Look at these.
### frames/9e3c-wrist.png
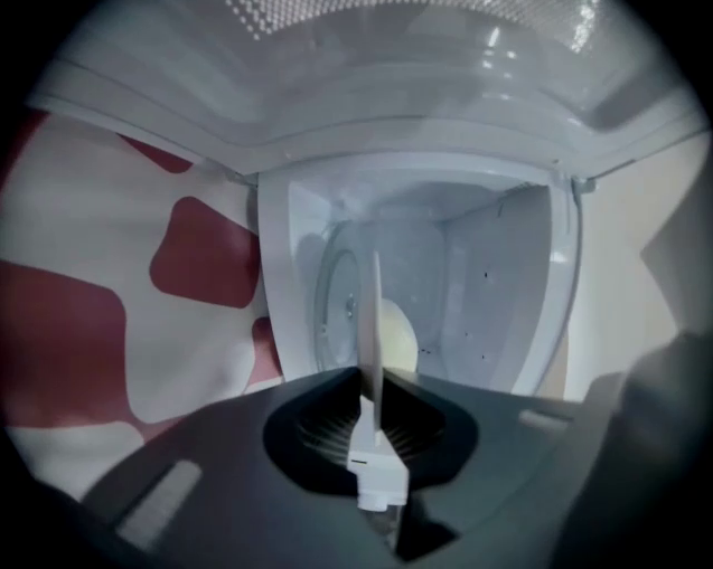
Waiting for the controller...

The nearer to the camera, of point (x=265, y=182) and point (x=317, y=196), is point (x=265, y=182).
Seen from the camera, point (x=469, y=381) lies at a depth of two hundred eighteen millimetres.
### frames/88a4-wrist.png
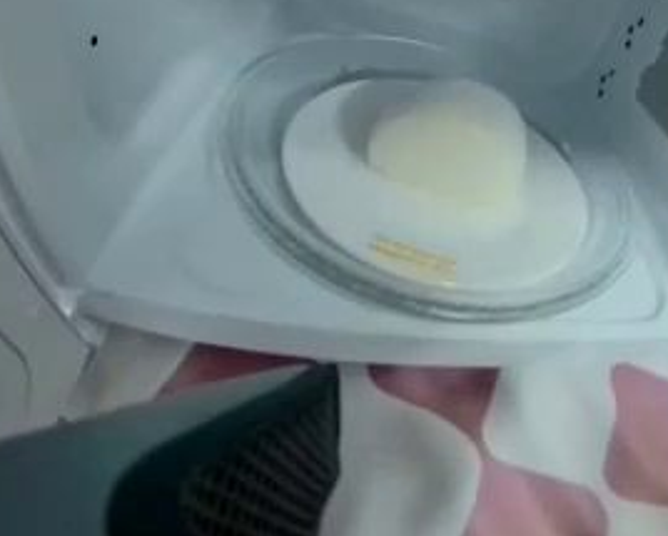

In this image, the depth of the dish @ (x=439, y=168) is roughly one hundred fifty-nine millimetres.
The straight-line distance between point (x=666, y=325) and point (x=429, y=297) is one hundred twenty-seven millimetres.
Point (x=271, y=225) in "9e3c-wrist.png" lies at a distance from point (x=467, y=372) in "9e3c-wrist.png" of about three hundred thirty-one millimetres.
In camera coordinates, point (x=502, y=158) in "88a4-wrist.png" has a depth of one hundred fifty-four millimetres.
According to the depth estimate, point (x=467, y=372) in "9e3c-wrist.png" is two hundred thirty-one millimetres from the camera.
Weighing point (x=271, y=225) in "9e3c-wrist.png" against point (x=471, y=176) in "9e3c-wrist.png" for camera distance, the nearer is point (x=471, y=176) in "9e3c-wrist.png".
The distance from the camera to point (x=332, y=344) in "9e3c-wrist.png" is one hundred seventy-three millimetres.
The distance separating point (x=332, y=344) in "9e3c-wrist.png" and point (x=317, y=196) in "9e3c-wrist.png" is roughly one hundred forty-five millimetres.
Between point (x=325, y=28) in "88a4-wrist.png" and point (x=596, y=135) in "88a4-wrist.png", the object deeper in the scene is point (x=325, y=28) in "88a4-wrist.png".
